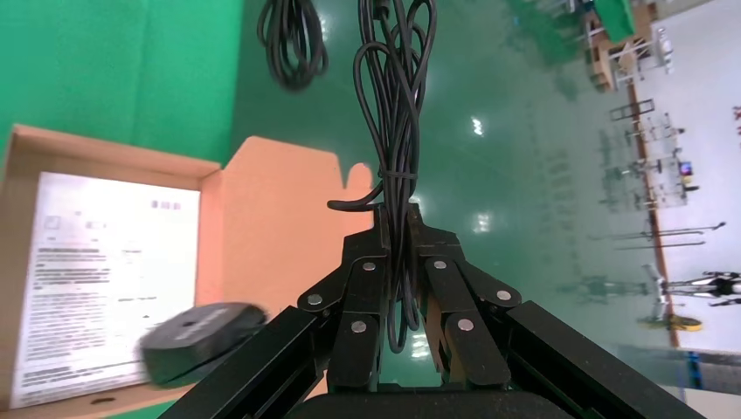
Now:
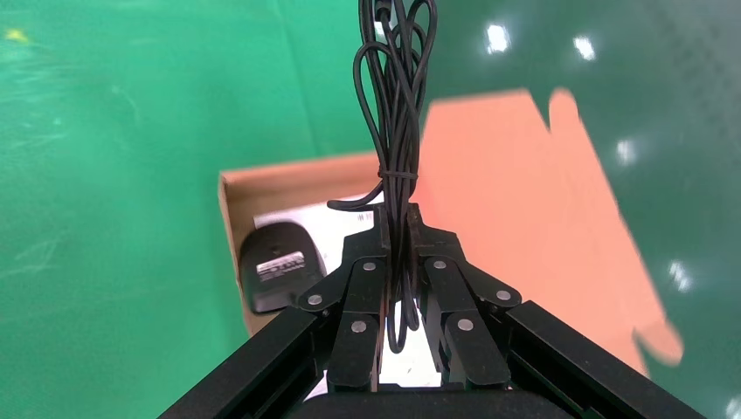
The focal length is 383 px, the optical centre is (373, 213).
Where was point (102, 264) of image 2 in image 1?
out of view
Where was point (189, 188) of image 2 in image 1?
out of view
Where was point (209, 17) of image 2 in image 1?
out of view
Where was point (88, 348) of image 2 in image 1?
out of view
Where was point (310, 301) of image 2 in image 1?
on the gripper
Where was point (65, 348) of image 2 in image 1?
out of view
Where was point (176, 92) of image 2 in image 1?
out of view
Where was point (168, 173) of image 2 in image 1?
out of view
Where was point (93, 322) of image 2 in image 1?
out of view
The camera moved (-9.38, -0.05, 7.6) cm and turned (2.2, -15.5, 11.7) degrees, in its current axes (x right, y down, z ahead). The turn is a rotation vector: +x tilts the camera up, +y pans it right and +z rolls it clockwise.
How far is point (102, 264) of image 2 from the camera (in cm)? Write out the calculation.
Same point in image 1: out of view, so can't triangulate
Estimated depth ≈ 28.8 cm
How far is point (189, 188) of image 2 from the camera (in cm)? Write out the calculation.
Same point in image 1: out of view, so can't triangulate
Estimated depth ≈ 33.4 cm
